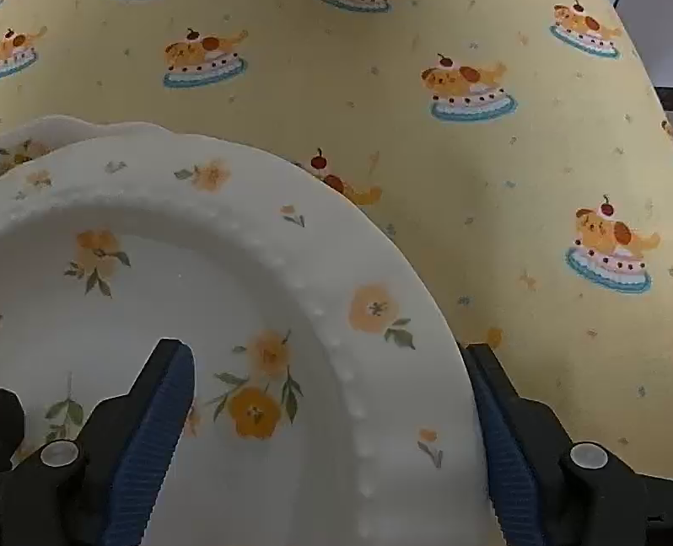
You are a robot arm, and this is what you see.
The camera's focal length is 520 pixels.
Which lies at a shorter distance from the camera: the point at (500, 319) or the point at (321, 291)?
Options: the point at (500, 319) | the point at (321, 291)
the point at (321, 291)
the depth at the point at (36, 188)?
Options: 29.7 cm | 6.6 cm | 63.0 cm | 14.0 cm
14.0 cm
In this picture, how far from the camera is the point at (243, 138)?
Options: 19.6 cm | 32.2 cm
19.6 cm
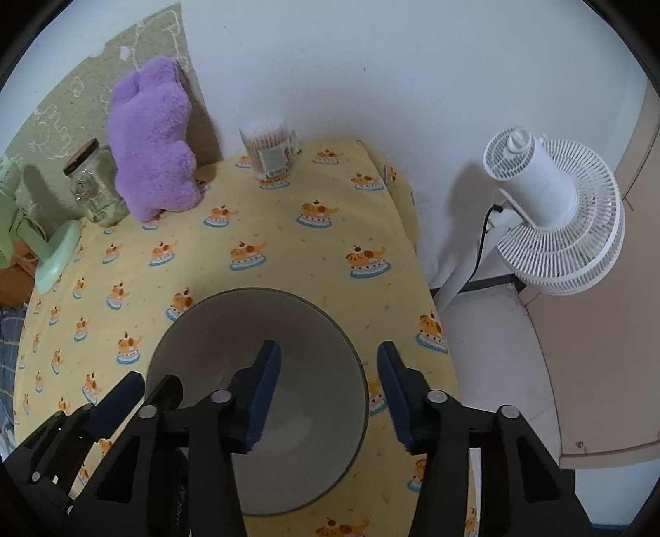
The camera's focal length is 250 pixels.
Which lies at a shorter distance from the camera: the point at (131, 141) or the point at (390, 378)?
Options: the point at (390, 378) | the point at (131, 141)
the point at (390, 378)
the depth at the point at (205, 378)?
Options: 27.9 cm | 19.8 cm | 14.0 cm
14.0 cm
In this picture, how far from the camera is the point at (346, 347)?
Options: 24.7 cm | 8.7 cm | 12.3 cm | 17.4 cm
12.3 cm
